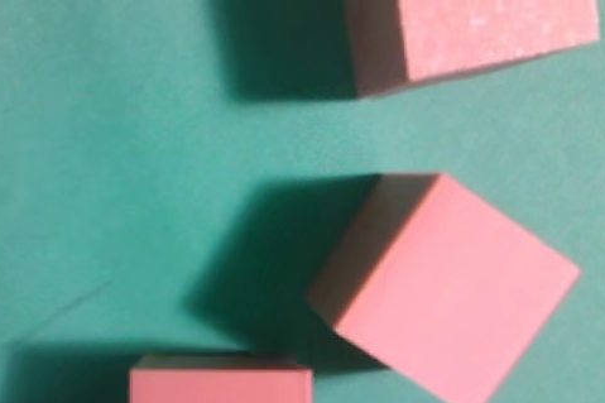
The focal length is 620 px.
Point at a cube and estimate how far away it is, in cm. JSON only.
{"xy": [433, 281], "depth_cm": 10.0}
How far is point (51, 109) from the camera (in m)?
0.12
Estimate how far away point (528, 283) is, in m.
0.10
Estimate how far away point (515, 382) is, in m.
0.14
